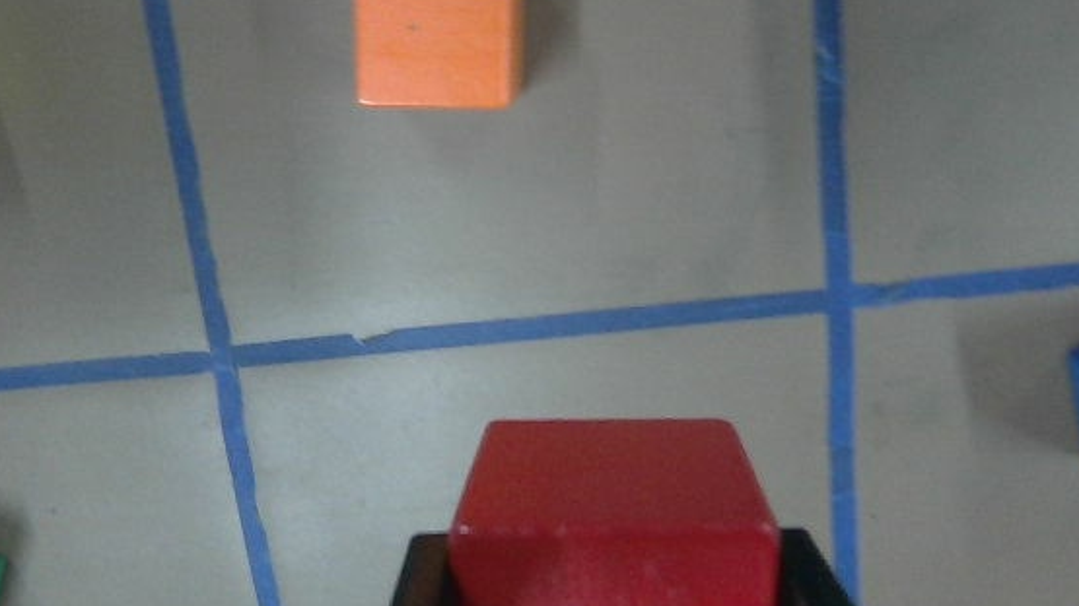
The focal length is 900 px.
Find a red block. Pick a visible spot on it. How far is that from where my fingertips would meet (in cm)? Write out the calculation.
Where the fingertips would meet: pixel (609, 586), depth ≈ 16.0 cm
Red block: pixel (617, 540), depth ≈ 13.3 cm
Forward = object depth − fingertip depth = 13.3 − 16.0 = -2.7 cm
Right of the fingertips ≈ -0.1 cm
Down from the fingertips ≈ -1.7 cm
Total distance = √(forward² + right² + down²) = √((-2.7)² + (-0.1)² + (-1.7)²) = 3.2 cm
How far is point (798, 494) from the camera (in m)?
0.37
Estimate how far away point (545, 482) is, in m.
0.15
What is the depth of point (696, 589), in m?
0.13
